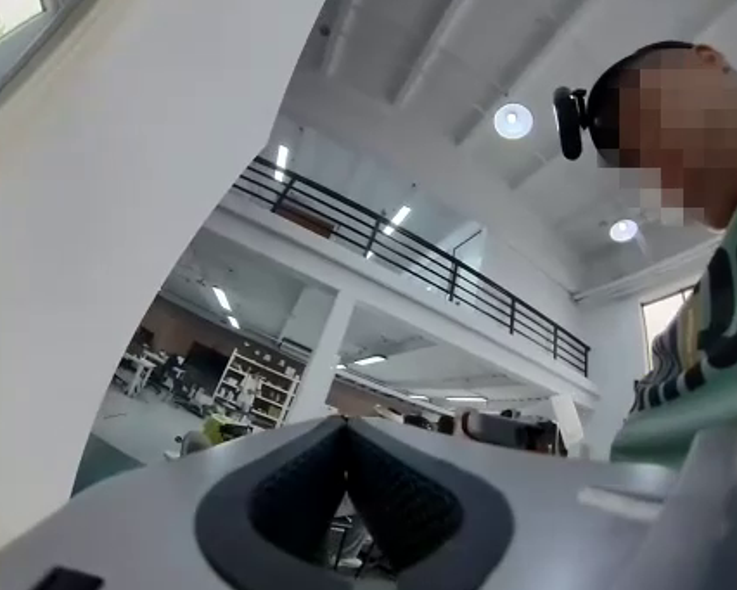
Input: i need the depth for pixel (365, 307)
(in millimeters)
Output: 3081 millimeters
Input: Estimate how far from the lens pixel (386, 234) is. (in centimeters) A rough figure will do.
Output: 375 centimeters
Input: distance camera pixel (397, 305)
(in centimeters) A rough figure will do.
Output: 315 centimeters
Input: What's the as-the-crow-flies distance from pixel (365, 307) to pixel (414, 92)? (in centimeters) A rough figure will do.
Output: 393 centimeters
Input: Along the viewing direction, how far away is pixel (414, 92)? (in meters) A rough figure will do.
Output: 3.94 meters
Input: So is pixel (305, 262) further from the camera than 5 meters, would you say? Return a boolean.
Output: false
